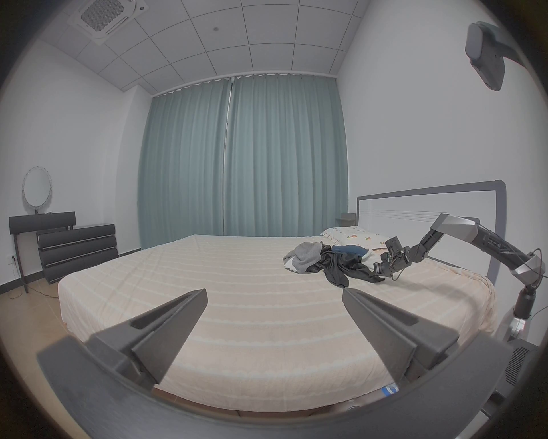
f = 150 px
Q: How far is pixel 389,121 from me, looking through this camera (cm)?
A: 91.9
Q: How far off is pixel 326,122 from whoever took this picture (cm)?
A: 181.9
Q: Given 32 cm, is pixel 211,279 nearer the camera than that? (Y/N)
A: N.
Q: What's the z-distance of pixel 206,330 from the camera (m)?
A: 0.308
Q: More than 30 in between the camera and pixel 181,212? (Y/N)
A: Y.
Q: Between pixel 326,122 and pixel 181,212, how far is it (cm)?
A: 246.9
